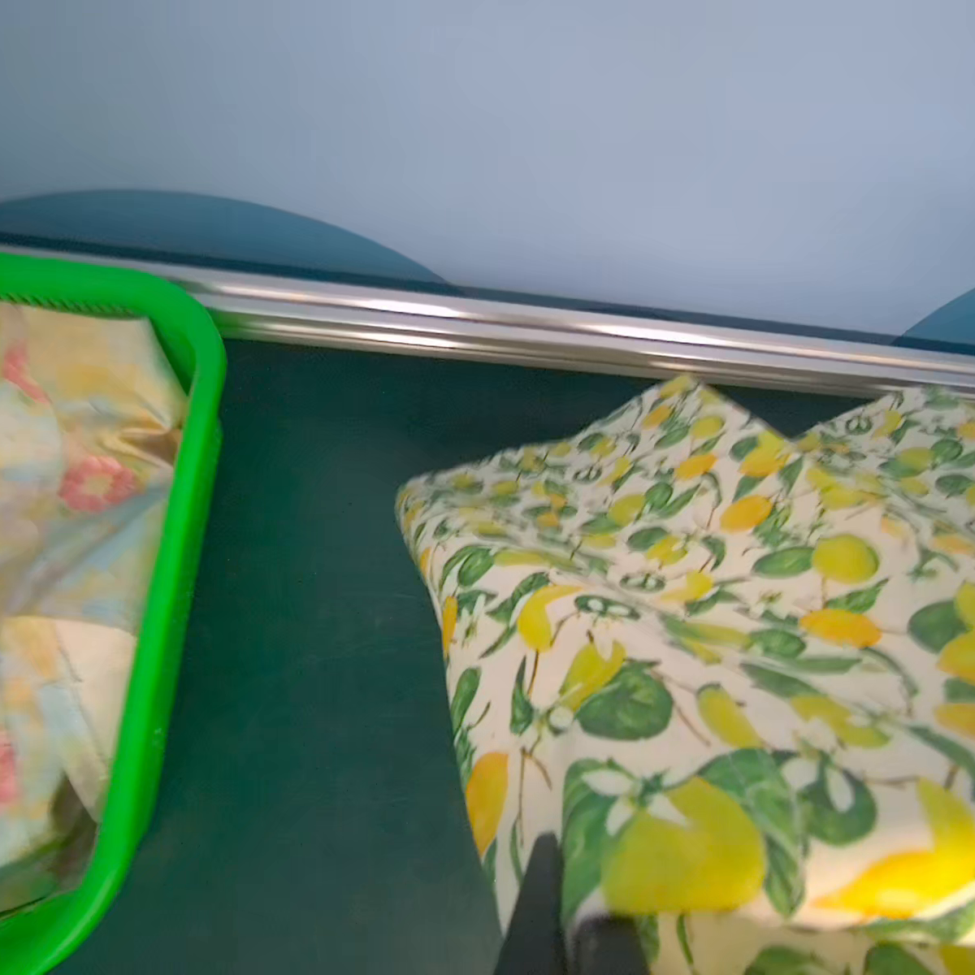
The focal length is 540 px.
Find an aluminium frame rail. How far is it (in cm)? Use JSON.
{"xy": [264, 306], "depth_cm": 37.3}
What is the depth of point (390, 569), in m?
0.42
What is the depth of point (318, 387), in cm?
44.7
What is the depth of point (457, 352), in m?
0.41
